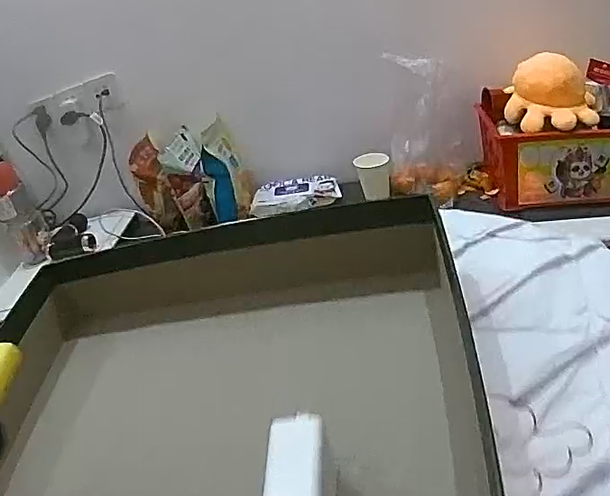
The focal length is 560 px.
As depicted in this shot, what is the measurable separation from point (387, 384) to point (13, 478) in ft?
0.749

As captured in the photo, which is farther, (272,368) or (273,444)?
(272,368)

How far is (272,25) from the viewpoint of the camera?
3.713ft

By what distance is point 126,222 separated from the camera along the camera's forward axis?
1.303 m

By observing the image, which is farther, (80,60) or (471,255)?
(80,60)

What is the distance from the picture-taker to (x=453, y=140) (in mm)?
1206

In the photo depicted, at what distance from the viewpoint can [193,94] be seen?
121.5 centimetres

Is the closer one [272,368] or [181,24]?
[272,368]

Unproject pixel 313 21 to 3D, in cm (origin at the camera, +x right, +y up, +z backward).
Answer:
(2.0, 48.8, -112.1)

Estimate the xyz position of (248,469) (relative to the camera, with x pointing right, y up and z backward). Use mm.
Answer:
(-28, -107, -254)

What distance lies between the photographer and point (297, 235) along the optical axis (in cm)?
36.0

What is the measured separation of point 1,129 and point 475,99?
1144 mm

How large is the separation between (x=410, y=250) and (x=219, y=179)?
0.856 m

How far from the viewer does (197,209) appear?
1.216 metres

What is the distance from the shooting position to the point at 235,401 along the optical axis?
0.976ft

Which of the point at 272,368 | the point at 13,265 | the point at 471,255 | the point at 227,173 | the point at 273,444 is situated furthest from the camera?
the point at 13,265

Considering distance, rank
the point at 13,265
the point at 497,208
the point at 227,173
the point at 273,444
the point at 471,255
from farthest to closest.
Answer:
the point at 13,265 > the point at 227,173 > the point at 497,208 > the point at 471,255 > the point at 273,444

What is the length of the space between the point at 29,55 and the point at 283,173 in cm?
68.9

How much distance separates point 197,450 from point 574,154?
37.38 inches

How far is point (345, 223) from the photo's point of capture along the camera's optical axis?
354 millimetres

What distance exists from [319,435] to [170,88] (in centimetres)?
113.2

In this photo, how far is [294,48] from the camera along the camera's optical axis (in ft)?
3.778

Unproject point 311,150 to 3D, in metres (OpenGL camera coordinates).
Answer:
(0.016, 0.225, -1.263)
